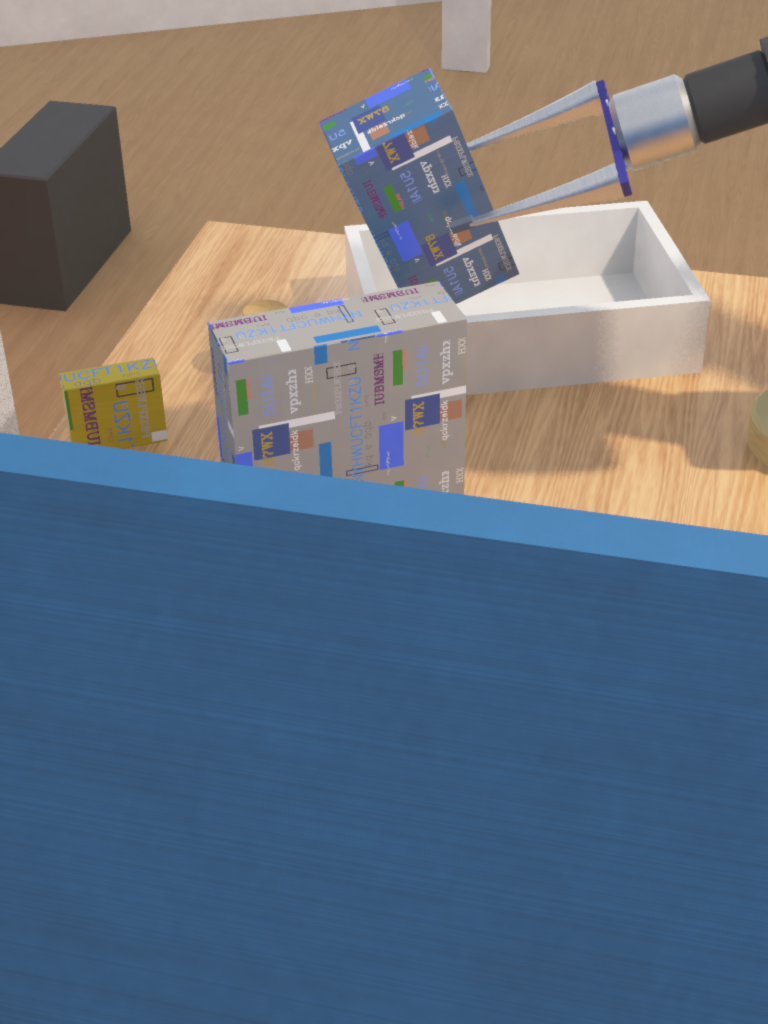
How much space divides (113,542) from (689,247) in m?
2.990

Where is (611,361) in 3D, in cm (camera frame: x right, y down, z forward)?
(20.4, -13.5, 143.1)

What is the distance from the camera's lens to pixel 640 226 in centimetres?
155.6

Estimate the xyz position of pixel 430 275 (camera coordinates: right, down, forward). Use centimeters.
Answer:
(3.5, -17.8, 119.6)

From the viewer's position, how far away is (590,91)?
1.175m

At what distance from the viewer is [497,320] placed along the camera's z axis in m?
1.387

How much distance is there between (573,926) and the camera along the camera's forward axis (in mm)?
569

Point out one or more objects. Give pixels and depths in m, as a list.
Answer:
- box (115, 404): 1.341 m

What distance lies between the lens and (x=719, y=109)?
1109 millimetres

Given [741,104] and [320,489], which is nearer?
[320,489]

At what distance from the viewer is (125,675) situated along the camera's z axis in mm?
548

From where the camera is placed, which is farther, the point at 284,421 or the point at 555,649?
the point at 284,421

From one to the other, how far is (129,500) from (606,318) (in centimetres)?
95.9

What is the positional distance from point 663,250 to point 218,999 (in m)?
1.005

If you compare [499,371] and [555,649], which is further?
[499,371]

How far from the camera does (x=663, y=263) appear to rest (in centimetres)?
149.4

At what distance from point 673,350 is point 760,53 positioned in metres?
0.369

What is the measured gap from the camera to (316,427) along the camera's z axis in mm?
1125
